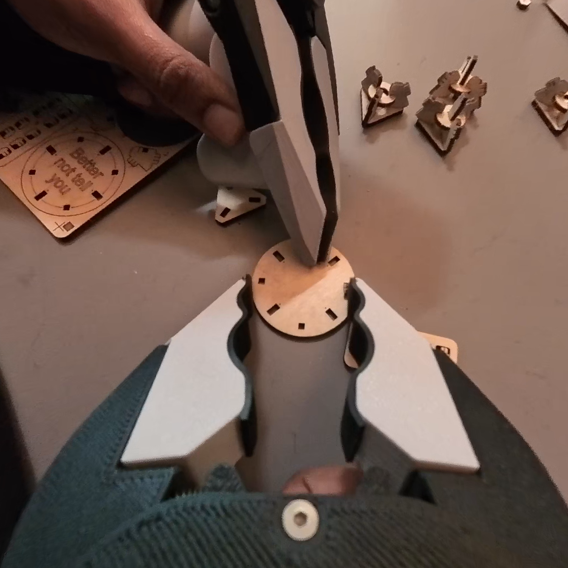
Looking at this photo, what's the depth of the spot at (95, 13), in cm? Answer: 12.6 cm.
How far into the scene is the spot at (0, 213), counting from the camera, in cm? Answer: 17.3 cm.
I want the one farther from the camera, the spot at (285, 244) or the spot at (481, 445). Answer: The spot at (285, 244).
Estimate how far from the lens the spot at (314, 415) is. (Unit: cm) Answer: 13.5 cm.
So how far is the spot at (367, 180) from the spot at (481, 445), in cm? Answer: 15.3 cm.
